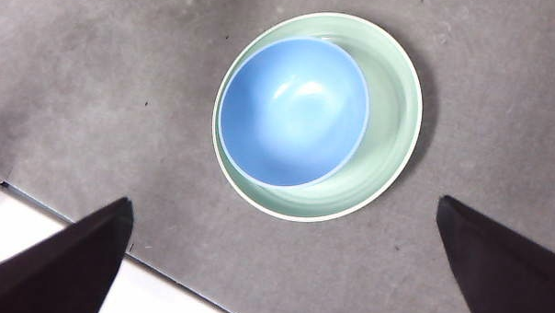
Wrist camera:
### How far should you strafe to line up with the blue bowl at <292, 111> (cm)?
Right: 0.7 centimeters.

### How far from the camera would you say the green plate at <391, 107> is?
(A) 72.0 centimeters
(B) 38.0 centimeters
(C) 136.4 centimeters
(B)

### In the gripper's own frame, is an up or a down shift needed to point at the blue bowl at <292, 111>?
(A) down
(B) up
(A)

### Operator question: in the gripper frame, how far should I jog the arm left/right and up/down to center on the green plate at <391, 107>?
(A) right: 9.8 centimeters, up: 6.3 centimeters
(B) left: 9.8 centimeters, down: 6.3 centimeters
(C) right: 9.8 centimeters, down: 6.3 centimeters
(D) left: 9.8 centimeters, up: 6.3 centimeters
(C)

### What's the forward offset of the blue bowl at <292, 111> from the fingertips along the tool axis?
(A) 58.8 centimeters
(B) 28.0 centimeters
(B)

